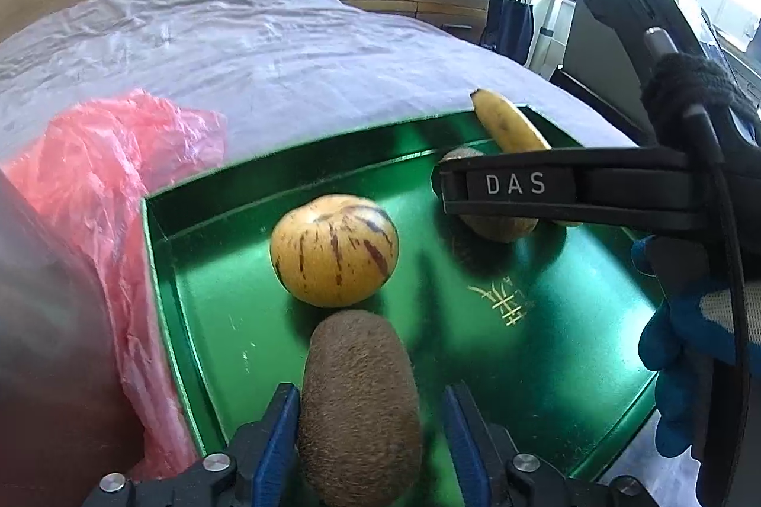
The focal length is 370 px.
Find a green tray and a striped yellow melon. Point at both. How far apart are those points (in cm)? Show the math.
Green tray: pixel (177, 279), depth: about 16.8 cm
Striped yellow melon: pixel (335, 249), depth: about 13.3 cm
Gap across the image: about 8.6 cm
Depth gap = 16.8 - 13.3 = 3.5 cm
Distance = sqrt(gap across the image^2 + depth gap^2) = sqrt(8.6^2 + 3.5^2) = 9.3 cm
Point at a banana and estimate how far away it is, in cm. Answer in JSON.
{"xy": [507, 127], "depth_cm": 21.1}
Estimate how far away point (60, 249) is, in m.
0.102
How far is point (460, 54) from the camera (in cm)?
40.4
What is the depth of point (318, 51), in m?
0.352
